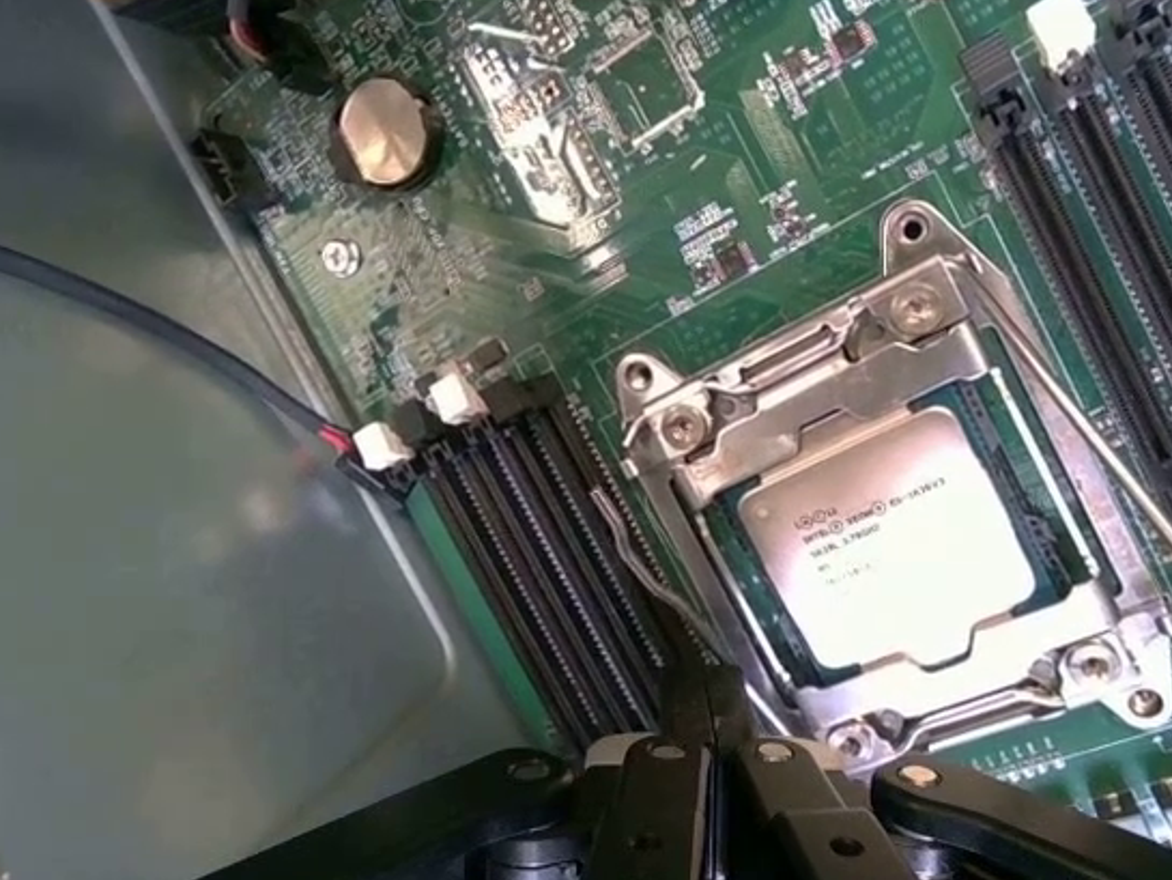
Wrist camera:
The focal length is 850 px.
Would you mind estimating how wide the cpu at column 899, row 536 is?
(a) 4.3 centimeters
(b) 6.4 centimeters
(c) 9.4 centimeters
a

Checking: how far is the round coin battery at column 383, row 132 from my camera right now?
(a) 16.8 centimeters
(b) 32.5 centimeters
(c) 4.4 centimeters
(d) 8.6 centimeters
a

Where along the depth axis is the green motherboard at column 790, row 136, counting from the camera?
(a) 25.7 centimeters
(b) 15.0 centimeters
b

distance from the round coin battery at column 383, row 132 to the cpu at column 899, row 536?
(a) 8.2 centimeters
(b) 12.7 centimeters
b

